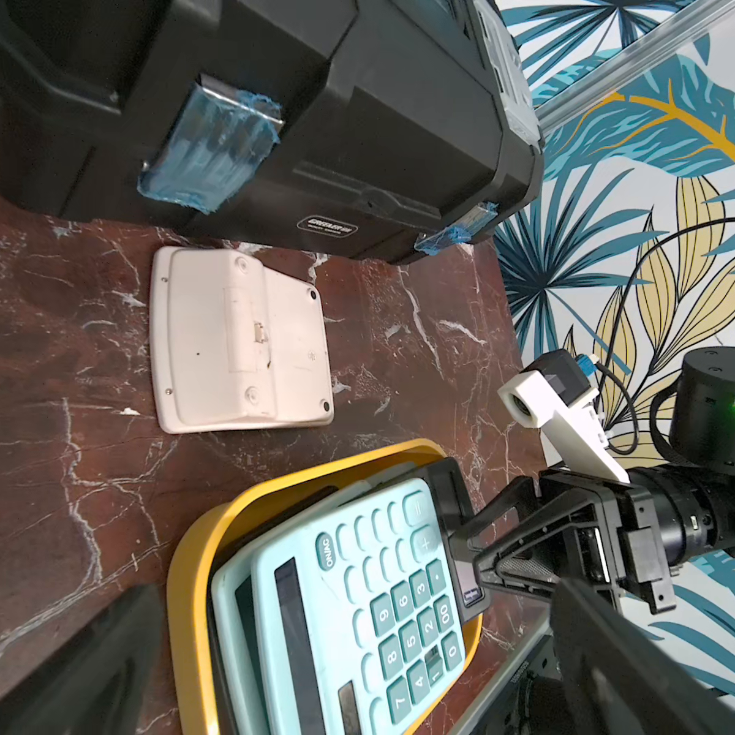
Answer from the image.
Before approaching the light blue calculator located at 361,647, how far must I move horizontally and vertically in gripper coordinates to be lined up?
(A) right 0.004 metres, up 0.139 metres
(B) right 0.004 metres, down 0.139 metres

B

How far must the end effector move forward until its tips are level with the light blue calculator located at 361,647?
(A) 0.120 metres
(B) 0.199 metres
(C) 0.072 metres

C

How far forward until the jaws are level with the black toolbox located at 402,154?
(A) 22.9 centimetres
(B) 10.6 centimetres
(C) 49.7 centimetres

A

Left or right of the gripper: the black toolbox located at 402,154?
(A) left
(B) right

B

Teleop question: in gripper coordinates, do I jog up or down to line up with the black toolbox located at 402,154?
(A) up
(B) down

A

